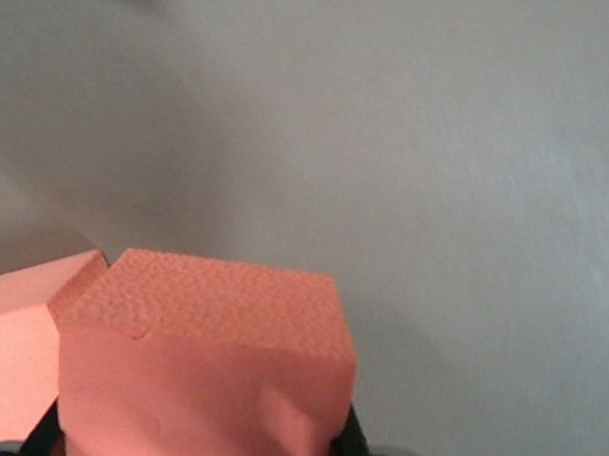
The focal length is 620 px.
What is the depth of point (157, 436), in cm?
12.4
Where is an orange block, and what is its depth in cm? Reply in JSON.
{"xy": [205, 372], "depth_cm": 12.1}
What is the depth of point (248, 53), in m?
0.249
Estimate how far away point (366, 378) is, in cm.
28.0
